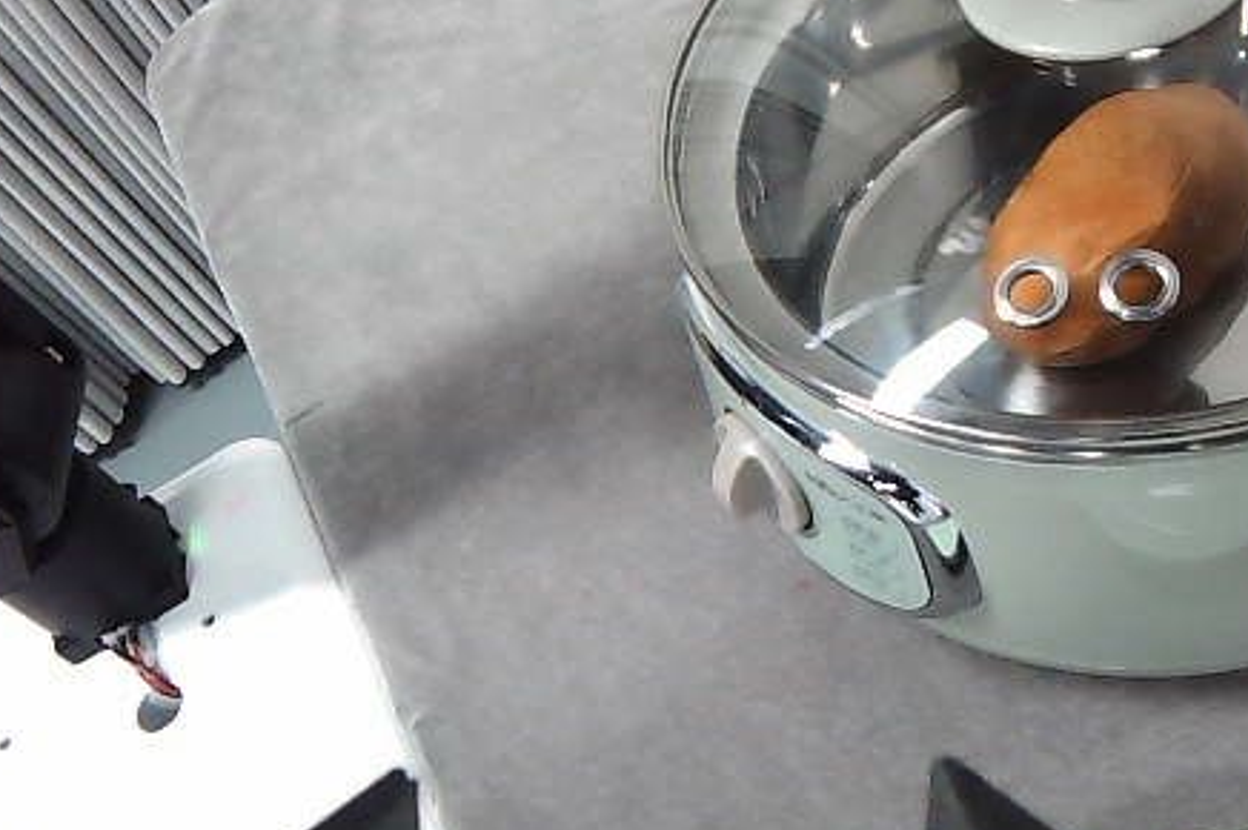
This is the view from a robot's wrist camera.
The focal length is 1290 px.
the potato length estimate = 3.5 inches
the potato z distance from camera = 13.8 inches
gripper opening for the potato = 2.4 inches
